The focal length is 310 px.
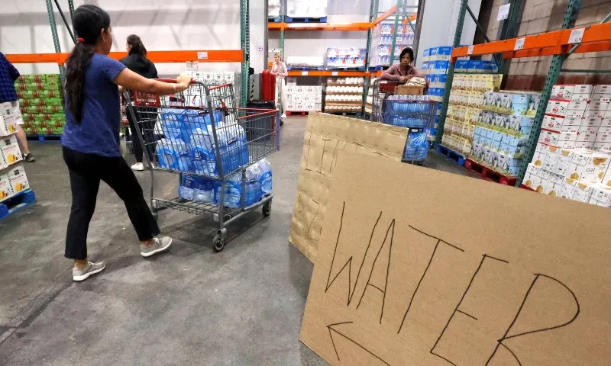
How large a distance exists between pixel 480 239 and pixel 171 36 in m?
8.51

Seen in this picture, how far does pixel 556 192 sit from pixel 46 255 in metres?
4.66

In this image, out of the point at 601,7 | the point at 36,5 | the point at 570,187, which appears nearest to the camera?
the point at 570,187

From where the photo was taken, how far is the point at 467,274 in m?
1.04

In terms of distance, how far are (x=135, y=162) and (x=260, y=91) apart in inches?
166

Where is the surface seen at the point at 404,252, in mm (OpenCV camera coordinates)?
(383, 268, 1192)

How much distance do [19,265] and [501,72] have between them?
7.02 metres

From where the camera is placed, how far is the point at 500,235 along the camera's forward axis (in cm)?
98

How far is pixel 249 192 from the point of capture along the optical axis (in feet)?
9.25

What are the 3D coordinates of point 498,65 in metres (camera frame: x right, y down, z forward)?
(3.40, -2.08, 5.43)

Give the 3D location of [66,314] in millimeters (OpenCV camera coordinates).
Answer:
(-1431, 790, 1846)

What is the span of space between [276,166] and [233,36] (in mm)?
4690

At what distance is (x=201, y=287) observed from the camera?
2078 mm

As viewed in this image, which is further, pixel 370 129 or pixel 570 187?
pixel 570 187

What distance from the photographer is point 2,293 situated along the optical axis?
6.61 feet

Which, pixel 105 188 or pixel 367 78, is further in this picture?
pixel 367 78

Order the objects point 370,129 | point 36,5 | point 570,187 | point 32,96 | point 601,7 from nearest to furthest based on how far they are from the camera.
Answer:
point 370,129
point 570,187
point 601,7
point 32,96
point 36,5

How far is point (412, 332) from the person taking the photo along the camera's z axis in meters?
1.17

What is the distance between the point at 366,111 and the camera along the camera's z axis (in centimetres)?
850

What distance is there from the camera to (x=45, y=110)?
5.82m

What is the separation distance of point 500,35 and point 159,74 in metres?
7.61

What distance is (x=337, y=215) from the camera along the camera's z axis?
1428mm

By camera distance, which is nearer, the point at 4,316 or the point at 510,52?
the point at 4,316
